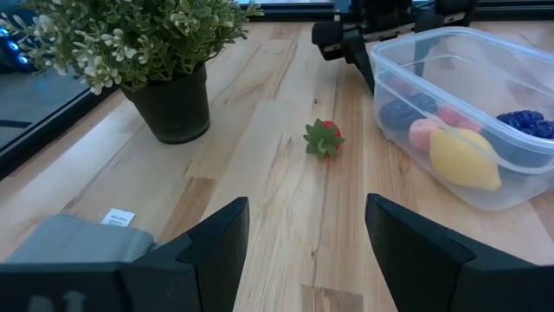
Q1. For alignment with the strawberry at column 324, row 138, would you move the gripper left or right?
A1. Right, judging by the image.

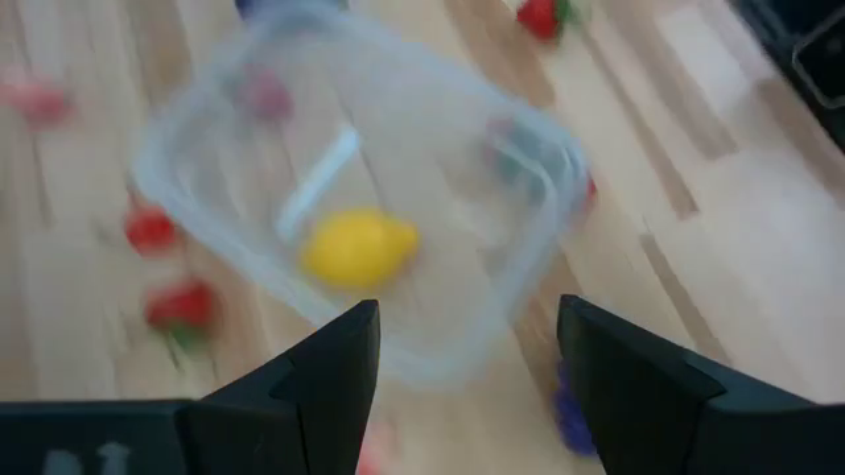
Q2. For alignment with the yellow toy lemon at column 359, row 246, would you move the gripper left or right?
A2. Left, judging by the image.

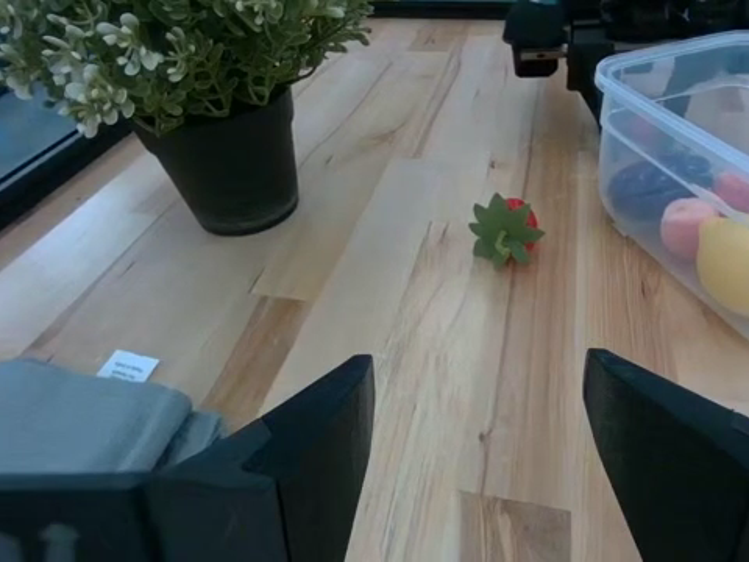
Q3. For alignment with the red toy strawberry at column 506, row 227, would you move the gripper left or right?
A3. Right, judging by the image.

